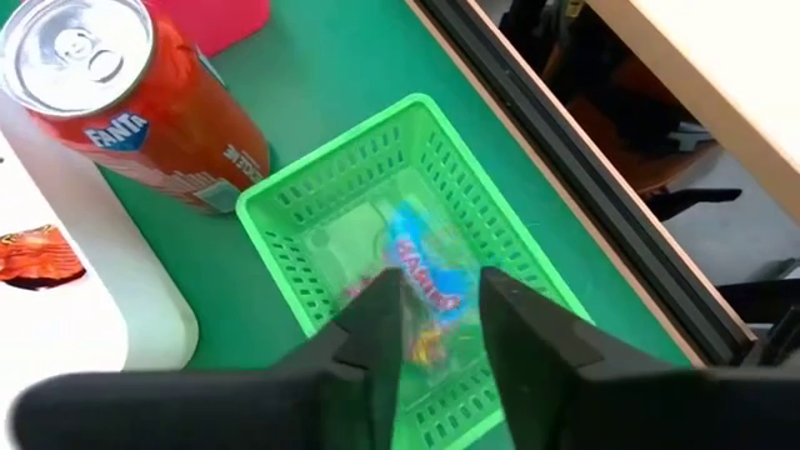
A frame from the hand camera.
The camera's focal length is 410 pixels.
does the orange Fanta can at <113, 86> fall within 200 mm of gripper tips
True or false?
true
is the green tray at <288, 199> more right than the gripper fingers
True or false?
false
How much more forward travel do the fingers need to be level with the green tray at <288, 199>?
About 0.110 m, forward only.
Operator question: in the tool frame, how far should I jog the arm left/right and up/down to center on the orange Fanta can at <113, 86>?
To center the orange Fanta can at <113, 86> on the tool axis, the gripper moves 0.109 m to the left and 0.052 m up.
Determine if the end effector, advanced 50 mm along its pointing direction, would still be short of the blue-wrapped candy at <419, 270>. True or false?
true
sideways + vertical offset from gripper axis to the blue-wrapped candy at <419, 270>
Move 0.002 m to the right and 0.052 m down.
